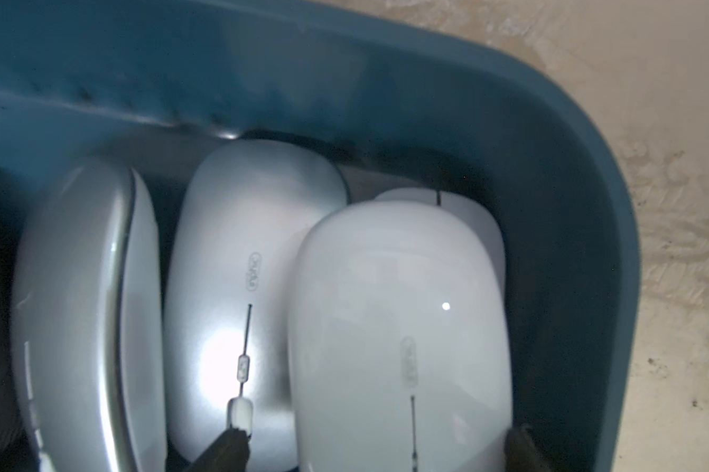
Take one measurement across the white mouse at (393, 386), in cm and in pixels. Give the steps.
True size ≈ 5.7 cm
Edge pixels: (292, 392), (510, 380)
Size in pixels = √((510 − 292)² + (392 − 380)²) = 218 px
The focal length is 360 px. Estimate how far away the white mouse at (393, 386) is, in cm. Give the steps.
Depth = focal length × true size / size in pixels = 360 × 5.7 / 218 = 9.4 cm
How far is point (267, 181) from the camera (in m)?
0.12
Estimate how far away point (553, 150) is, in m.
0.09
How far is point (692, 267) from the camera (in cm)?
15.9
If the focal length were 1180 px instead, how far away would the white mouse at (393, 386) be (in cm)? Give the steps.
Depth = focal length × true size / size in pixels = 1180 × 5.7 / 218 = 30.9 cm
